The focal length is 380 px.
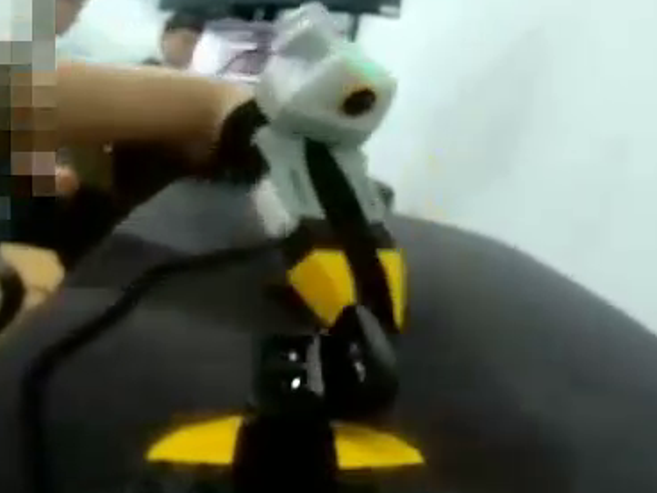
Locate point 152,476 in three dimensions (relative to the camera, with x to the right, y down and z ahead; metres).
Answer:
(-0.039, 0.053, 0.067)

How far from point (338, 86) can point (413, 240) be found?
374 millimetres

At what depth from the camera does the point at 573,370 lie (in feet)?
0.763

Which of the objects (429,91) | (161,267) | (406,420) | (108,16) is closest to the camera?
(406,420)

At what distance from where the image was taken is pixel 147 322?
17.3 cm

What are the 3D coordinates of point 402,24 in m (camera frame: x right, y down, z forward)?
(0.374, -1.041, 1.537)

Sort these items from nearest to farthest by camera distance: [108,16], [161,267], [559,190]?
[161,267] → [559,190] → [108,16]

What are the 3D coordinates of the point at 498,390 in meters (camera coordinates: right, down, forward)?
(0.100, 0.081, 0.190)

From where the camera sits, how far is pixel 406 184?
1.440 meters

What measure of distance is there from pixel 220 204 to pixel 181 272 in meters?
0.243

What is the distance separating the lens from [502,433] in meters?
0.151

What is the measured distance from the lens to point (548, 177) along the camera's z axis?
2.351ft

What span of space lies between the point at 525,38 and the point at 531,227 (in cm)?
48.8

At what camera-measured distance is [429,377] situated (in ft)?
0.623

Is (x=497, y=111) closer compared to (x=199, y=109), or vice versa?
(x=199, y=109)

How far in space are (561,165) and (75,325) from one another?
0.840 meters

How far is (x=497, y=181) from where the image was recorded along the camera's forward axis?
2.968 ft

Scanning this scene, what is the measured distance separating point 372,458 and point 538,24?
3.339 ft

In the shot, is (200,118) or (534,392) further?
(200,118)

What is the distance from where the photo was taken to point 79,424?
97 mm

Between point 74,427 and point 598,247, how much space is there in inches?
29.72

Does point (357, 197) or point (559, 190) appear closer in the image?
point (357, 197)

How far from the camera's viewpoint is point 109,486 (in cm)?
8.0
